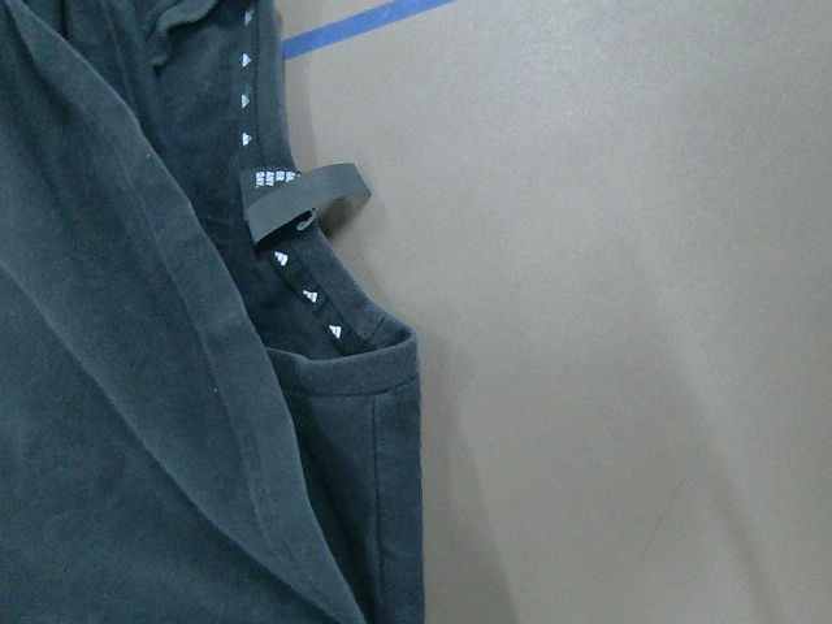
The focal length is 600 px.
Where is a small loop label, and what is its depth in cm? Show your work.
Pixel: (300, 198)
Opposite edges: (245, 208), (358, 173)
Apparent size = √((358 − 245)² + (208 − 173)²) = 118 px
Physical size ≈ 4.9 cm
Distance = focal length × physical size ÷ apparent size = 600 × 4.9 ÷ 118 = 24.9 cm
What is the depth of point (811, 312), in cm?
21.9
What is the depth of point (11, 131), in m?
0.255
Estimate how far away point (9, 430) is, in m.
0.254
